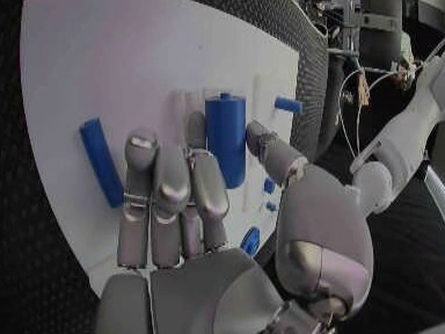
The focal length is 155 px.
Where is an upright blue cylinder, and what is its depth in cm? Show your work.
Location: (224, 138)
Opposite edges: (207, 140), (244, 140)
Apparent size = 244 - 207 = 37 px
True size ~ 3.2 cm
Distance = focal length * true size / apparent size = 155 * 3.2 / 37 = 13.4 cm
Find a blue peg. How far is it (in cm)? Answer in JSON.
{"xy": [102, 162], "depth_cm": 7.9}
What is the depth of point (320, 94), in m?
0.49
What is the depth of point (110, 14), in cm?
6.8
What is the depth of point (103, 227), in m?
0.10
